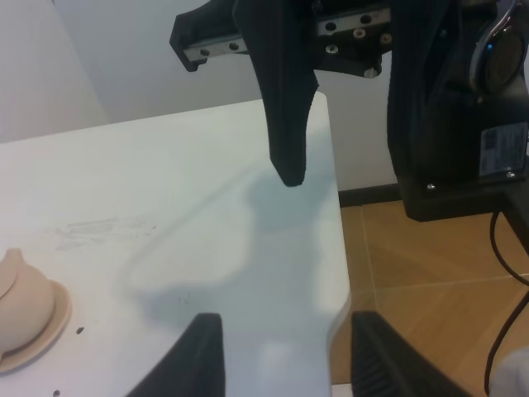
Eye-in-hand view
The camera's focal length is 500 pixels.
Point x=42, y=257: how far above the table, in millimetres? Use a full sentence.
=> Relative to the table, the height of point x=42, y=257 is 0 millimetres.
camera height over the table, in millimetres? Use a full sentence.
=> The camera is 325 millimetres above the table.
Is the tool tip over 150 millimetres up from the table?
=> yes
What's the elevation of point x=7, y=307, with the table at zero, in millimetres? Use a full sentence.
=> Measured up from the table, point x=7, y=307 is at 55 millimetres.
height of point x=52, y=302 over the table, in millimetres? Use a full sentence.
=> Point x=52, y=302 is 17 millimetres above the table.
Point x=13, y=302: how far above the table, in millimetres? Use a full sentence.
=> Measured up from the table, point x=13, y=302 is at 53 millimetres.
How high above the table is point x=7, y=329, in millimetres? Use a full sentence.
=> Measured up from the table, point x=7, y=329 is at 40 millimetres.
